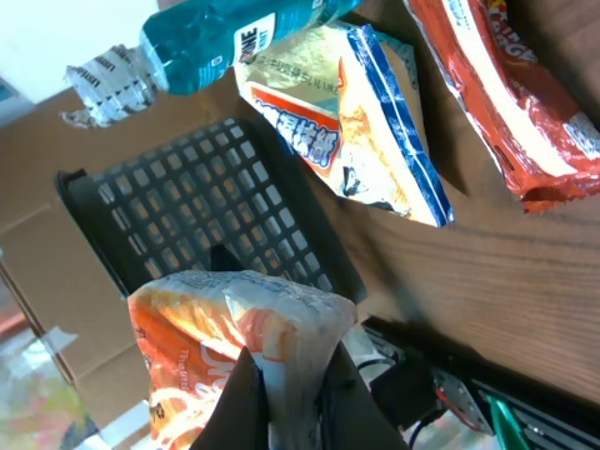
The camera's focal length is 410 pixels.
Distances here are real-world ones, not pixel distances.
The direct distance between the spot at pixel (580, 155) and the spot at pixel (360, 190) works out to 12.6 cm.
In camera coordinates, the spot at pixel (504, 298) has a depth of 29.4 cm.
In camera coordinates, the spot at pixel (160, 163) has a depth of 49.4 cm.
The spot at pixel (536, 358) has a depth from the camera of 30.0 cm.
